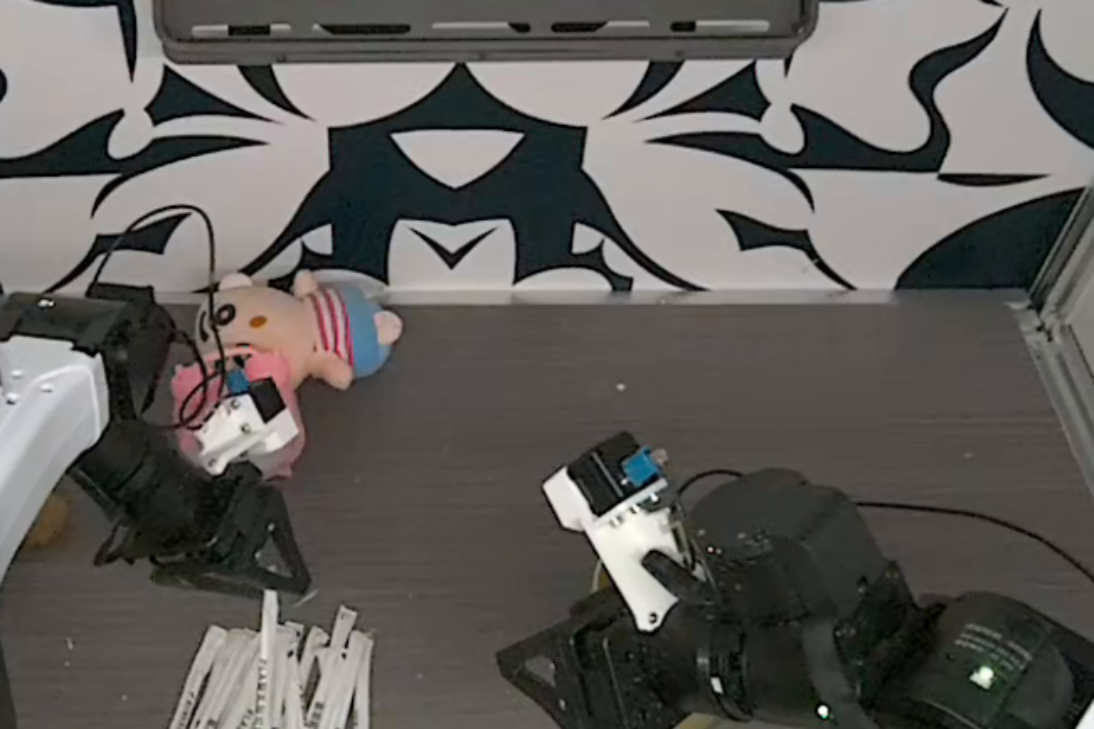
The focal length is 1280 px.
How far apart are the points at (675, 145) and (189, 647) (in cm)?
61.8
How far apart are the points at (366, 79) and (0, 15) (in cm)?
30.2
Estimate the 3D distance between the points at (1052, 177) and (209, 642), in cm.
86.4
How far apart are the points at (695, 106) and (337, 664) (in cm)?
56.7
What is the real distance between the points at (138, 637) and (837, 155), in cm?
74.2
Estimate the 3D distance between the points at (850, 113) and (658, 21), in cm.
26.5
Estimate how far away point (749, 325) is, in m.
1.227
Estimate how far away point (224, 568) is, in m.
0.795
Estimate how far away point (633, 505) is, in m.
0.623
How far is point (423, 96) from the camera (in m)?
1.107
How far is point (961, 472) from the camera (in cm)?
112.7
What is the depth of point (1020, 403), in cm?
117.3
